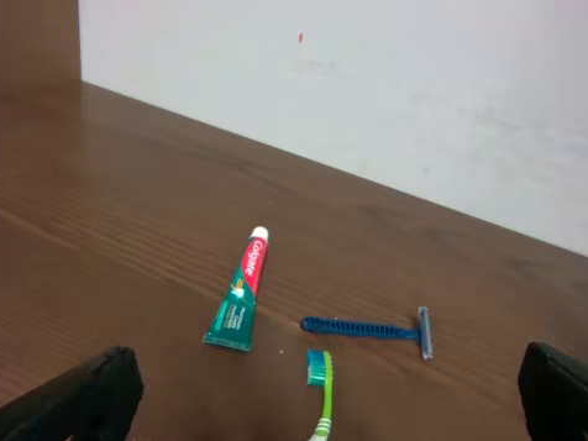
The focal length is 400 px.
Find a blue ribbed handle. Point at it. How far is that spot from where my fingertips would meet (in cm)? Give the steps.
Where the fingertips would meet: pixel (316, 365), depth ≈ 9.5 cm
Blue ribbed handle: pixel (315, 325), depth ≈ 33.1 cm
Ahead = object depth − fingertip depth = 33.1 − 9.5 = 23.6 cm
Right of the fingertips ≈ -0.3 cm
Down from the fingertips ≈ 5.0 cm
Straight-line distance = √(ahead² + right² + down²) = √(23.6² + (-0.3)² + 5.0²) = 24.1 cm
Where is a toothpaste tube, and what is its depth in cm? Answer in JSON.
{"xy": [227, 334], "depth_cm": 29.6}
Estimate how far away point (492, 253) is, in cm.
52.6
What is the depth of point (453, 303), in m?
0.416
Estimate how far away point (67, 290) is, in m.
0.302
